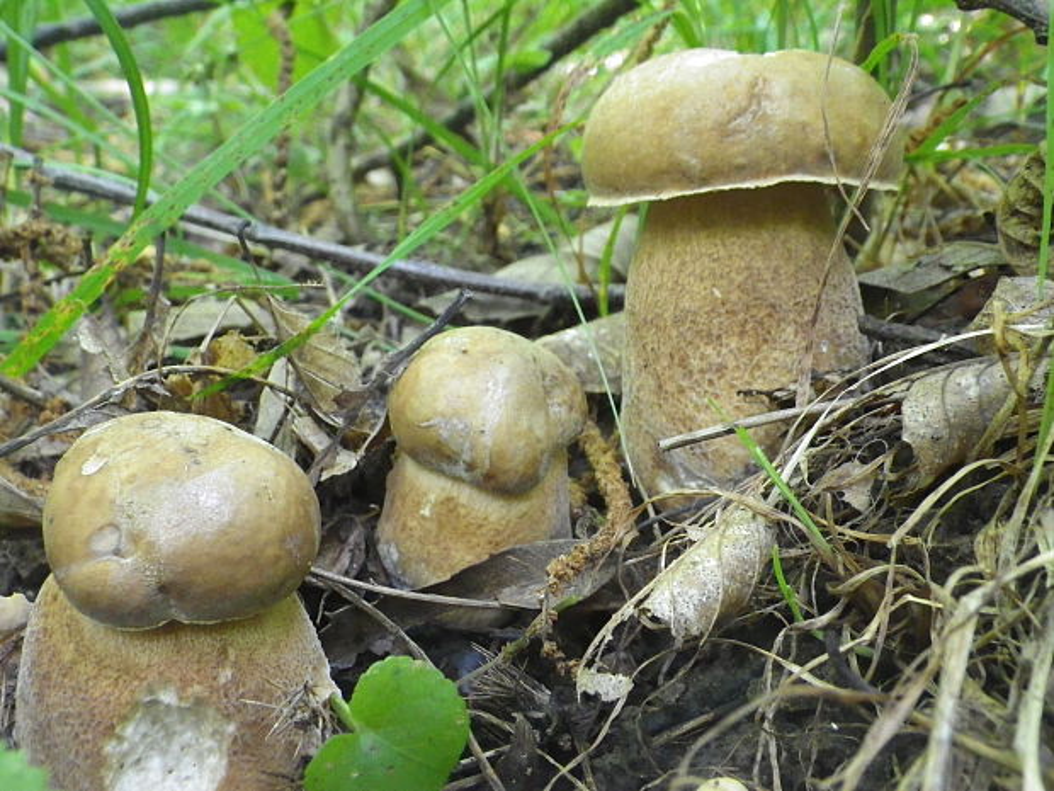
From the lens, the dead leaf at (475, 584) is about 32 cm away.
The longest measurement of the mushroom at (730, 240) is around 11 cm.
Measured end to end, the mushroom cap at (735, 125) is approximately 7 cm.
